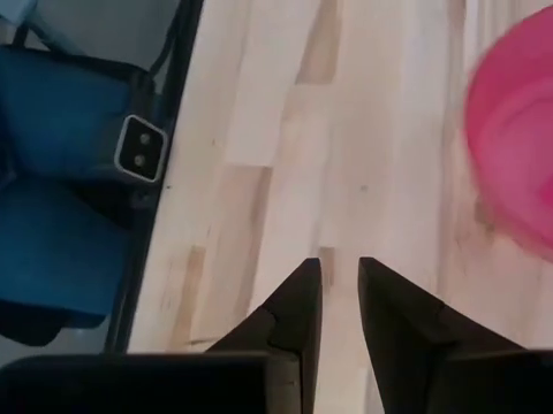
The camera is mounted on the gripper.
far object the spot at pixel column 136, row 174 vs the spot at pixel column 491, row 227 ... the spot at pixel column 136, row 174
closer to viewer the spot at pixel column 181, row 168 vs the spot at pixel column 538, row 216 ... the spot at pixel column 538, row 216
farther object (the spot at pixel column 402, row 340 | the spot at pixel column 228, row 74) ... the spot at pixel column 228, row 74
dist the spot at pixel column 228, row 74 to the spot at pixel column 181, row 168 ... 0.091 meters
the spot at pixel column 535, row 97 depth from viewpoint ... 0.166 meters
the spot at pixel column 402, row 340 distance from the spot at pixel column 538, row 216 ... 0.126 meters
